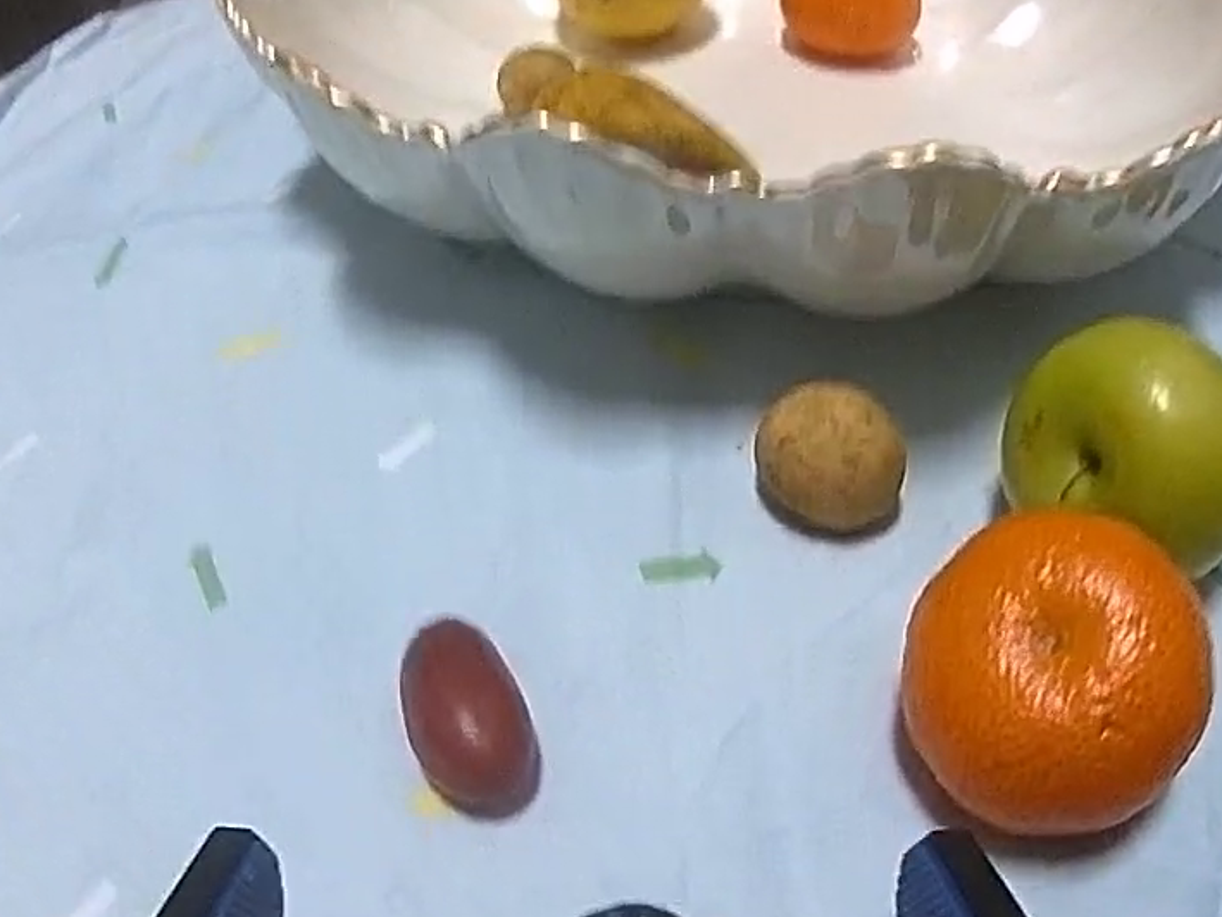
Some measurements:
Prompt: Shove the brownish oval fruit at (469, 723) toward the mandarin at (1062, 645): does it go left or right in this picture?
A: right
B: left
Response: A

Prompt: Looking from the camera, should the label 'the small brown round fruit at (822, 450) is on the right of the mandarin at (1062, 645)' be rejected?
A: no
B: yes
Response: B

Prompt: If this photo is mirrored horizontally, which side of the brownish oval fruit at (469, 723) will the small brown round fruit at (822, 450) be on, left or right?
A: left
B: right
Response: A

